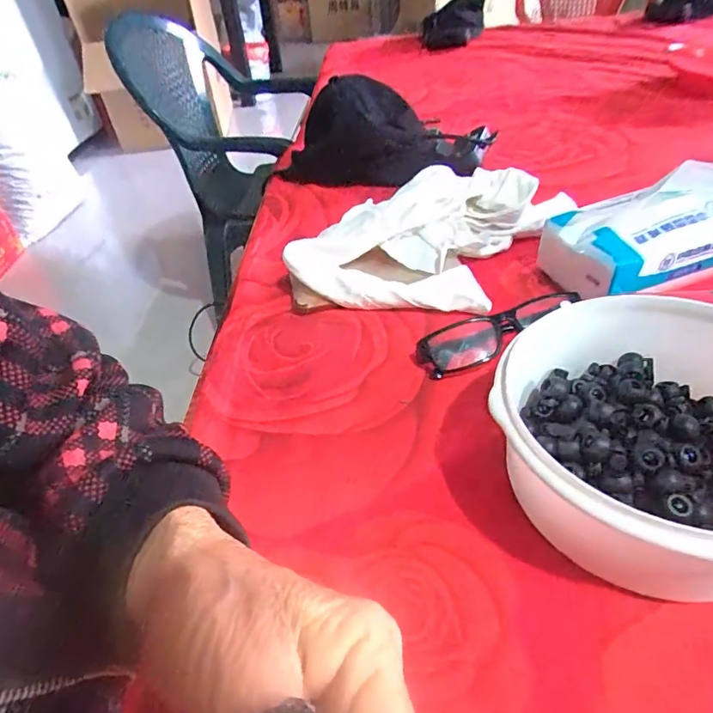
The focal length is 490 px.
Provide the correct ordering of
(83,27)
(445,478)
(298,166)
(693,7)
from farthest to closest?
(83,27), (693,7), (298,166), (445,478)

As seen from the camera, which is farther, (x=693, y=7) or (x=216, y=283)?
(x=693, y=7)

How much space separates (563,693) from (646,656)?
0.042 meters

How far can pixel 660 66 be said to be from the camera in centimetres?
96.6

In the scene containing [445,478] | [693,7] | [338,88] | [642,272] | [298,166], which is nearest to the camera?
[445,478]

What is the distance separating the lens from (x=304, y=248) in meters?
0.466

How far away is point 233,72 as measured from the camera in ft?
3.784

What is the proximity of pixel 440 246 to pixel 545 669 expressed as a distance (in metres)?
0.337

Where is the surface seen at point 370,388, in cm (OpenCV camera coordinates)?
(1.1, 2.4, 37.3)

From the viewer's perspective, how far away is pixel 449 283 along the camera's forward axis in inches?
17.26

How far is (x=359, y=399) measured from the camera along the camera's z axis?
14.35 inches

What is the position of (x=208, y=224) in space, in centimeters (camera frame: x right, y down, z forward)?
(-33.0, -29.4, 110.1)

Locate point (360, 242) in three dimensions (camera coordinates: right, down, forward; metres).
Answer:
(0.004, -0.110, 0.477)

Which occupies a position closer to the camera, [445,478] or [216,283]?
[445,478]

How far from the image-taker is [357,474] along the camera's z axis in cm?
32.2

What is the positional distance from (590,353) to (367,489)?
0.559ft

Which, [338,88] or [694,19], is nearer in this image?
[338,88]

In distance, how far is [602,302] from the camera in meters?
0.306

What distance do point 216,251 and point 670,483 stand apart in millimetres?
1043

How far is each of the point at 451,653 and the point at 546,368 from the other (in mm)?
177

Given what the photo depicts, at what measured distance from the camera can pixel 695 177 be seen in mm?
412

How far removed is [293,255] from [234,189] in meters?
0.672

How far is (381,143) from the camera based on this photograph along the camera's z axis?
638 millimetres
